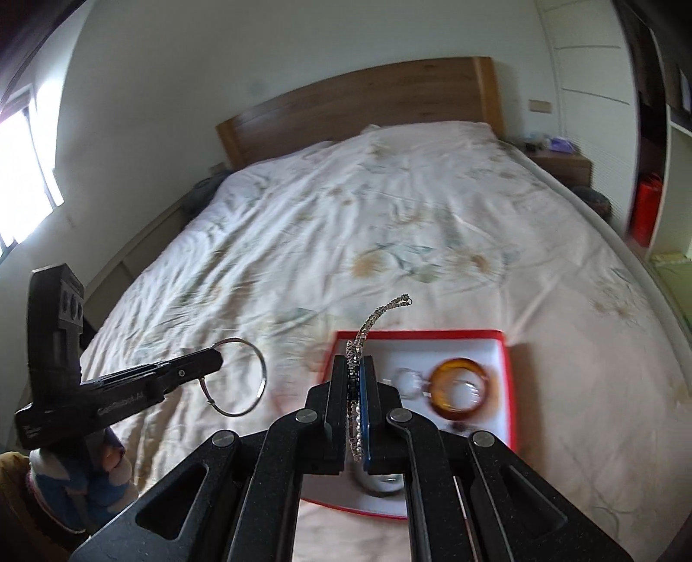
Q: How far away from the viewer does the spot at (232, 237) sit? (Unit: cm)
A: About 81.0 centimeters.
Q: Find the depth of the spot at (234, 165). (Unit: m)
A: About 1.677 meters.
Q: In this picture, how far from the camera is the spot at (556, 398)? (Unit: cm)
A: About 21.1 centimeters.
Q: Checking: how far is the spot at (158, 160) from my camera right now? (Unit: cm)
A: About 141.2 centimeters.
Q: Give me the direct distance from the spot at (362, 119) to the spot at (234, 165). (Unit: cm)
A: About 98.9 centimeters.
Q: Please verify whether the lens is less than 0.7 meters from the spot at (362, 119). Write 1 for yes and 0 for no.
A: 0
